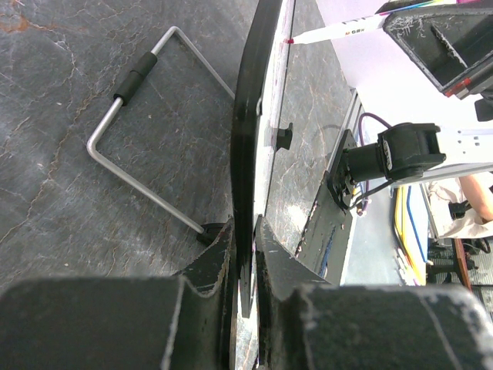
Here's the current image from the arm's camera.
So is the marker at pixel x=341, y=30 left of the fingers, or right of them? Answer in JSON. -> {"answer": "right"}
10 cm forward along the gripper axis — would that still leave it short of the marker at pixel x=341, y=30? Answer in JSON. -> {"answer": true}
